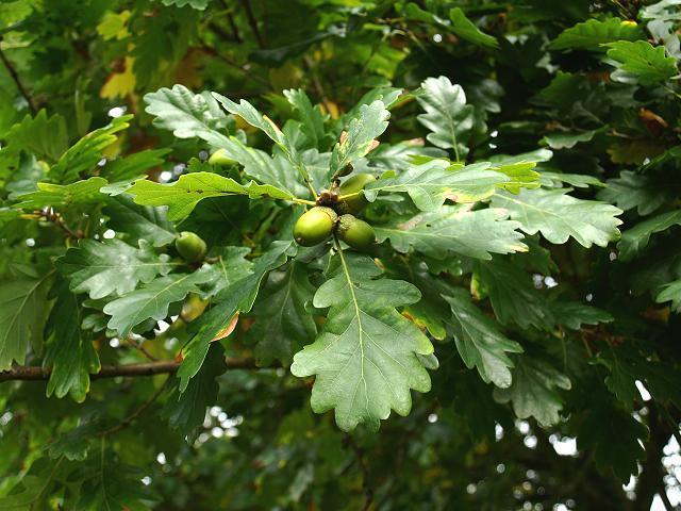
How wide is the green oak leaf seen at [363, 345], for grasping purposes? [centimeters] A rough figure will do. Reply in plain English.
Roughly 7cm.

